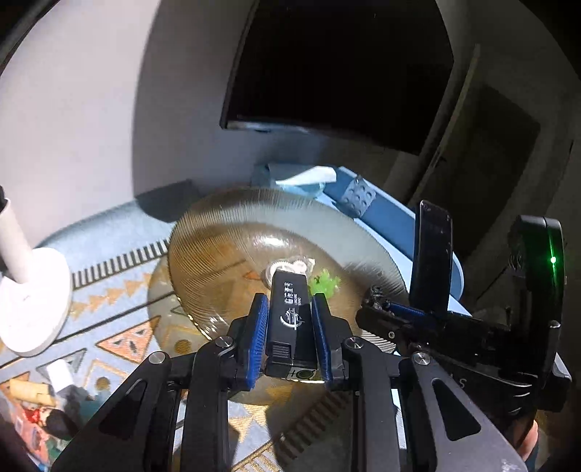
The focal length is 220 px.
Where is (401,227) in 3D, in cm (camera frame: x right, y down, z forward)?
(23.8, -3.0, 42.6)

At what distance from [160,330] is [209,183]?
0.886 feet

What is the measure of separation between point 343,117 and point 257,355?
1.253 feet

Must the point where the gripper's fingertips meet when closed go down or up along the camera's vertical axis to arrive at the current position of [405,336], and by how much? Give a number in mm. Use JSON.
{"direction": "down", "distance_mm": 26}

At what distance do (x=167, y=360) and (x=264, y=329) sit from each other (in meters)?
0.046

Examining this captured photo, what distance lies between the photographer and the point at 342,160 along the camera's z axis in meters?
0.643

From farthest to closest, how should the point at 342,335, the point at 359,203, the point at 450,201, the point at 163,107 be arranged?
1. the point at 450,201
2. the point at 359,203
3. the point at 163,107
4. the point at 342,335

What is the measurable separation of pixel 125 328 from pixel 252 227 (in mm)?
225

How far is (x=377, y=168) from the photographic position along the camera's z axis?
2.913 feet

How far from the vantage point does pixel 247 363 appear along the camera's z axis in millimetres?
69

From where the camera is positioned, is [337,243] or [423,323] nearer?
[423,323]

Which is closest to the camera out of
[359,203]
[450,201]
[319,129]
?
[319,129]

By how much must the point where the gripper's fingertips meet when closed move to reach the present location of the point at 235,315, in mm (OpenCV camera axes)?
(-57, 46, 102)

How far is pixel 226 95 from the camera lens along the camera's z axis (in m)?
0.198

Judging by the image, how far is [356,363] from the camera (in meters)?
0.069

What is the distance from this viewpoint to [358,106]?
1.113 ft

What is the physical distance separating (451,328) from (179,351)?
244mm

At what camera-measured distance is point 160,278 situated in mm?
236

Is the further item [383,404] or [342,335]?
[342,335]

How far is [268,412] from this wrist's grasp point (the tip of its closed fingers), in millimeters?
128

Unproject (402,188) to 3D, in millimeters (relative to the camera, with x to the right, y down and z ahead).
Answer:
(842, -396, 1451)

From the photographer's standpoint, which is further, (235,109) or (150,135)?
(150,135)

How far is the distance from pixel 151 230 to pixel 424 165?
179.0cm

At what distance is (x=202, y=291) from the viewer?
0.219 meters

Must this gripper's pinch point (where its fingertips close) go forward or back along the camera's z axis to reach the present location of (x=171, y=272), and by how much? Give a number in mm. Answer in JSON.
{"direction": "forward", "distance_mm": 28}

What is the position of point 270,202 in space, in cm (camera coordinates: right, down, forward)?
(-2.5, -6.0, 33.0)

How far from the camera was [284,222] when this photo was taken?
35.5cm
